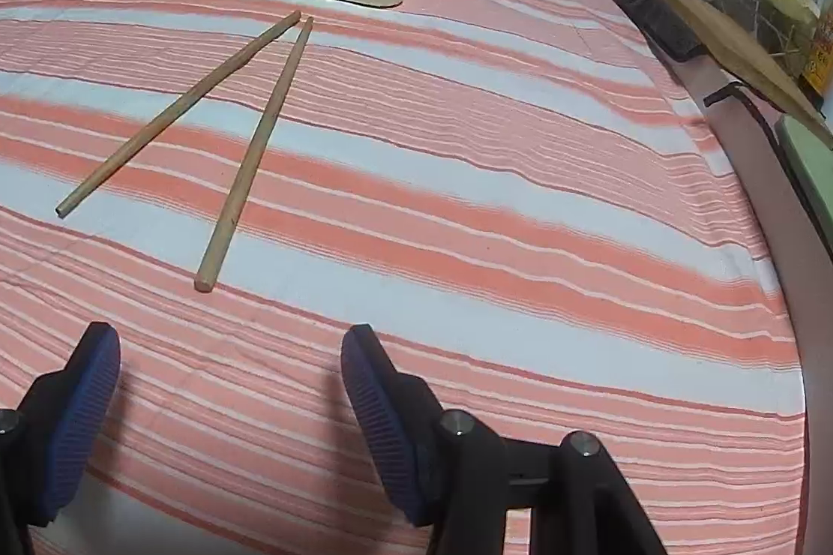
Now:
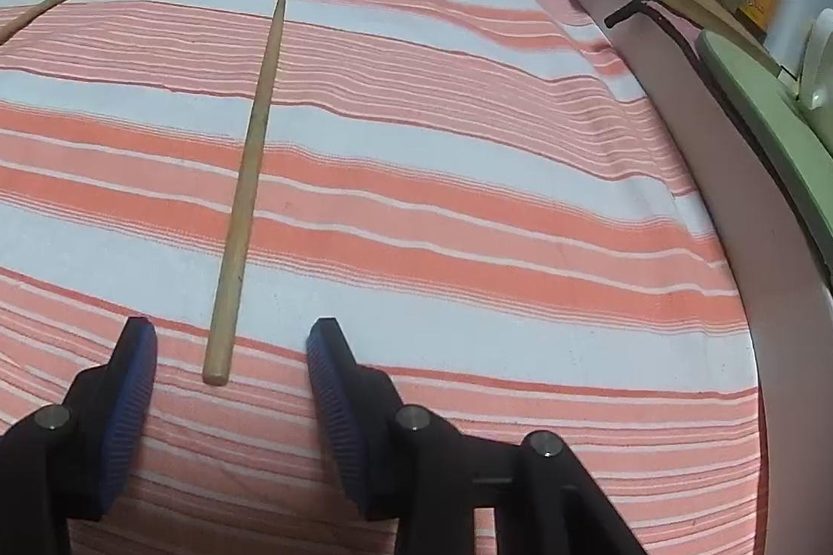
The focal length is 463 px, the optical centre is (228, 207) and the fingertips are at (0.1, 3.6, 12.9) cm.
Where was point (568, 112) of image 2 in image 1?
[681, 186]
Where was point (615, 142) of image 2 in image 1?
[714, 214]
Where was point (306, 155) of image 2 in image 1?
[507, 214]
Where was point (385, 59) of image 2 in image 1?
[550, 131]
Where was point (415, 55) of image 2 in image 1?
[569, 127]
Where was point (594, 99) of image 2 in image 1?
[698, 174]
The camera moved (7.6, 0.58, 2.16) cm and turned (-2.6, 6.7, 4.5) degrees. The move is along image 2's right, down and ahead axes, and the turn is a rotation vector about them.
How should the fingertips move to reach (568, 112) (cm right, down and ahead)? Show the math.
Same point in image 1: (681, 186)
Lens distortion: too large to triangulate
Depth ≈ 18.4 cm
Right of the camera ≈ 17.3 cm
Down from the camera ≈ -4.8 cm
From the fingertips = (right, down, depth) - fingertips = (17.3, -4.8, 18.4) - (0.1, 3.6, 12.9) = (17.2, -8.4, 5.5) cm
Would closing now pinch that exact spot? no
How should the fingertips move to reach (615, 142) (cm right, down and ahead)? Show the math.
Same point in image 1: (714, 214)
Lens distortion: too large to triangulate
Depth ≈ 16.6 cm
Right of the camera ≈ 19.1 cm
Down from the camera ≈ -3.2 cm
From the fingertips = (right, down, depth) - fingertips = (19.1, -3.2, 16.6) - (0.1, 3.6, 12.9) = (19.0, -6.8, 3.7) cm
Would closing now pinch that exact spot? no
